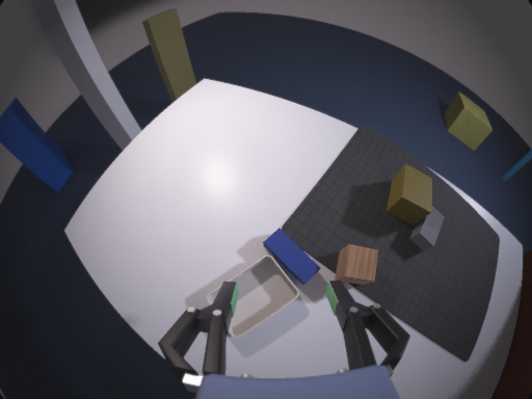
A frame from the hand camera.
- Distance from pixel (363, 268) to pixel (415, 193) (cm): 14.3
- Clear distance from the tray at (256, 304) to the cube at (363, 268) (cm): 5.3
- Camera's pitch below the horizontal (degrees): 63
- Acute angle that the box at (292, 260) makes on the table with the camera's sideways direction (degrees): 47
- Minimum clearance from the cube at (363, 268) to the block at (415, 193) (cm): 8.7
